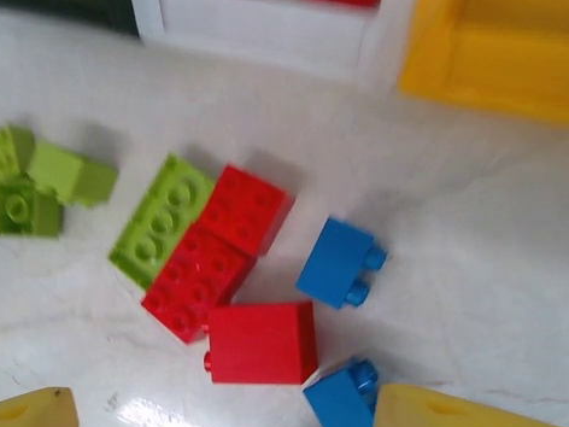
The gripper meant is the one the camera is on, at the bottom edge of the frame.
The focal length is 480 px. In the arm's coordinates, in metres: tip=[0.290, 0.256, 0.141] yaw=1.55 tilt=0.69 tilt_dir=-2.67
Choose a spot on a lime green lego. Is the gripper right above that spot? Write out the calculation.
Lime green lego: at (172, 203)
Where the gripper would land: (328, 346)
Offset right in the picture ≈ -0.071 m
Offset up in the picture ≈ 0.069 m
Picture right, in the arm's axes = (cos(yaw), sin(yaw)) = (cos(1.55), sin(1.55)) = (0.021, 1.000)
Picture up, in the arm's axes = (-sin(yaw), cos(yaw)) = (-1.000, 0.021)
Move = offset right · picture right + offset up · picture up = -0.071 · (0.021, 1.000) + 0.069 · (-1.000, 0.021) = (-0.070, -0.070) m
Goal = tip + move = (0.290, 0.256) + (-0.070, -0.070) = (0.220, 0.186) m
Length of the move = √((-0.070)² + (-0.070)²) = 0.099 m
Lined up (within 0.02 m)? 0.099 ≥ 0.02, so no
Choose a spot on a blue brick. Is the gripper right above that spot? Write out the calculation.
Blue brick: at (345, 251)
Where the gripper would land: (328, 346)
Offset right in the picture ≈ 0.013 m
Offset up in the picture ≈ 0.039 m
Picture right, in the arm's axes = (cos(yaw), sin(yaw)) = (cos(1.55), sin(1.55)) = (0.021, 1.000)
Picture up, in the arm's axes = (-sin(yaw), cos(yaw)) = (-1.000, 0.021)
Move = offset right · picture right + offset up · picture up = 0.013 · (0.021, 1.000) + 0.039 · (-1.000, 0.021) = (-0.039, 0.014) m
Goal = tip + move = (0.290, 0.256) + (-0.039, 0.014) = (0.251, 0.270) m
Length of the move = √((-0.039)² + 0.014²) = 0.041 m
Lined up (within 0.02 m)? 0.041 ≥ 0.02, so no
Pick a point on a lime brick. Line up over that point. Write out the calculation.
Lime brick: at (25, 212)
Where the gripper would land: (328, 346)
Offset right in the picture ≈ -0.154 m
Offset up in the picture ≈ 0.069 m
Picture right, in the arm's axes = (cos(yaw), sin(yaw)) = (cos(1.55), sin(1.55)) = (0.021, 1.000)
Picture up, in the arm's axes = (-sin(yaw), cos(yaw)) = (-1.000, 0.021)
Move = offset right · picture right + offset up · picture up = -0.154 · (0.021, 1.000) + 0.069 · (-1.000, 0.021) = (-0.072, -0.153) m
Goal = tip + move = (0.290, 0.256) + (-0.072, -0.153) = (0.218, 0.103) m
Length of the move = √((-0.072)² + (-0.153)²) = 0.169 m
Already lined up (within 0.02 m)? 0.169 ≥ 0.02, so no
